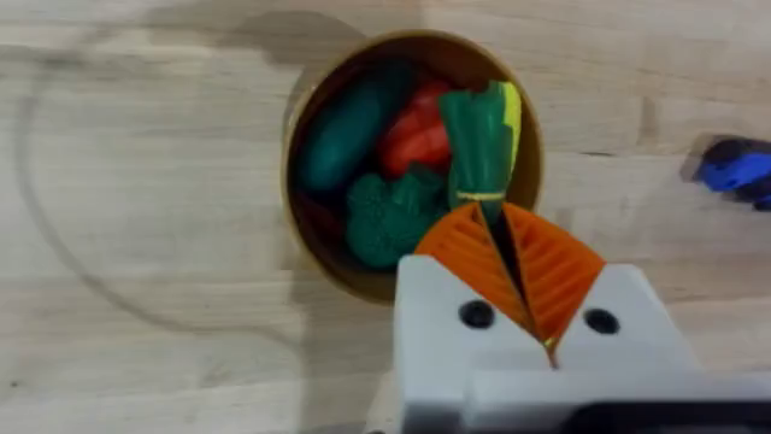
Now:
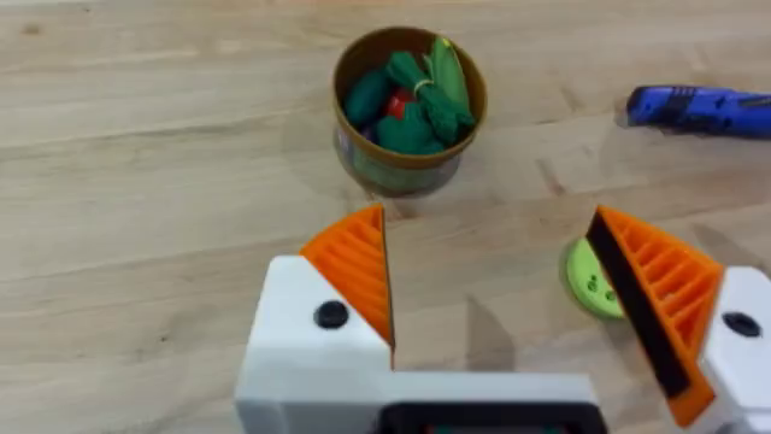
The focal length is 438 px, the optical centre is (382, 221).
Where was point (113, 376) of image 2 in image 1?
out of view
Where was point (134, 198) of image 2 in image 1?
out of view
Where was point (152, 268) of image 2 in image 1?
out of view
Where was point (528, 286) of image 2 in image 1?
out of view
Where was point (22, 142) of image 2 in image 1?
out of view
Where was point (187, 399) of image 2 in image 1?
out of view
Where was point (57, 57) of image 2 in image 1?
out of view
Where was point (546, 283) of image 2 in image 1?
out of view
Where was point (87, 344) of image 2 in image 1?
out of view
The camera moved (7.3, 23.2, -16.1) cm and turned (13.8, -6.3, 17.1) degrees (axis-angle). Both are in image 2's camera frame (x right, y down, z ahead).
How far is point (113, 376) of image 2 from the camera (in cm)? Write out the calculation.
In image 1: out of view, so can't triangulate
Depth ≈ 30.6 cm
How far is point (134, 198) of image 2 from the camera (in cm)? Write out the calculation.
In image 1: out of view, so can't triangulate
Depth ≈ 35.0 cm
